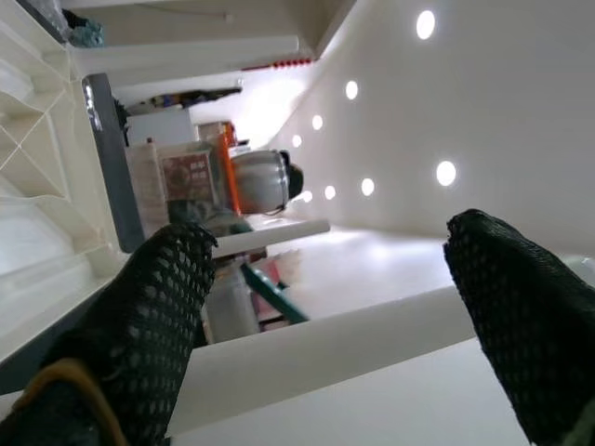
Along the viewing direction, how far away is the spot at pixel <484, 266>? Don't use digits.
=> eight centimetres
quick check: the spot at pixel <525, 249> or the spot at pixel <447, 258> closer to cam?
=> the spot at pixel <525, 249>
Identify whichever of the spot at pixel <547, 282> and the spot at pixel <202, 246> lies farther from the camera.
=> the spot at pixel <202, 246>
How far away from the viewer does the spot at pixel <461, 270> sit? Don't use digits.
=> nine centimetres
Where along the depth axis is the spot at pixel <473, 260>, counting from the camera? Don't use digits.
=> eight centimetres
